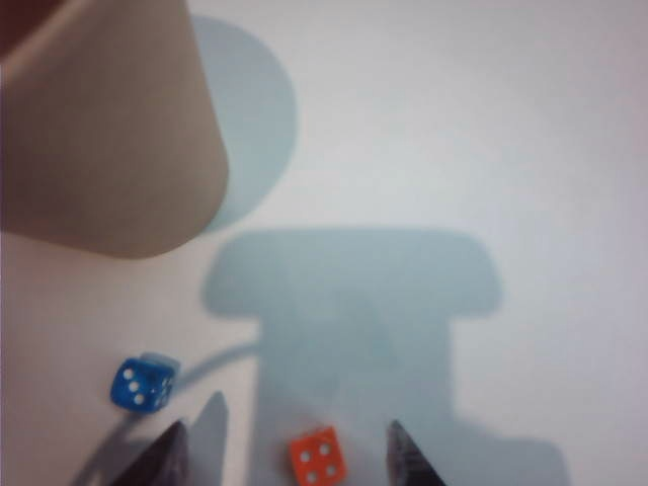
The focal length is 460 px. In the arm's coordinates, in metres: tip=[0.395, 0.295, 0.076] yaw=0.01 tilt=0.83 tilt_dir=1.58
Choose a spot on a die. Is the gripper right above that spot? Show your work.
Die: pixel (317, 458)
Going straight down, the gripper lands at: (298, 409)
Gap right in the picture ≈ 0.007 m
Gap up in the picture ≈ -0.011 m
Picture right, in the arm's axes = (cos(yaw), sin(yaw)) = (cos(0.01), sin(0.01)) = (1.000, 0.010)
Picture up, in the arm's axes = (-sin(yaw), cos(yaw)) = (-0.010, 1.000)
Move = gap right * picture right + gap up * picture up = 0.007 * (1.000, 0.010) + (-0.011) * (-0.010, 1.000) = (0.007, -0.011) m
Target = tip + move = (0.395, 0.295) + (0.007, -0.011) = (0.402, 0.284) m
Distance to move = sqrt(0.007^2 + (-0.011)^2) = 0.013 m
Lined up (within 0.02 m)? 0.013 < 0.02, so yes
